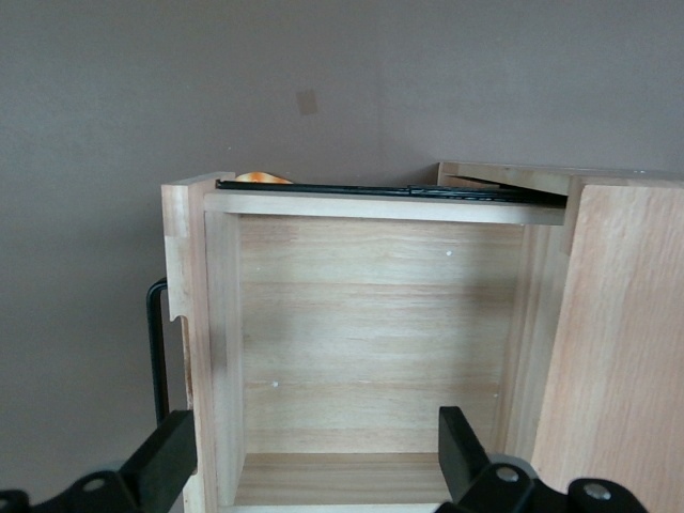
What is the depth value of the spot at (547, 436) in meters?

approximately 0.304m

Could you check which is nearer to the camera, the spot at (228, 419) or the spot at (276, 201)?

the spot at (276, 201)

nearer the camera? the spot at (467, 286) or the spot at (639, 421)

the spot at (639, 421)

In this picture, how far from the camera is the spot at (338, 41) in meters?

approximately 0.526m

Estimate the distance from the camera to the spot at (566, 434). Use meters.

approximately 0.304m

What's the straight distance from the spot at (566, 434) over to the spot at (467, 286) in meters?

approximately 0.146m

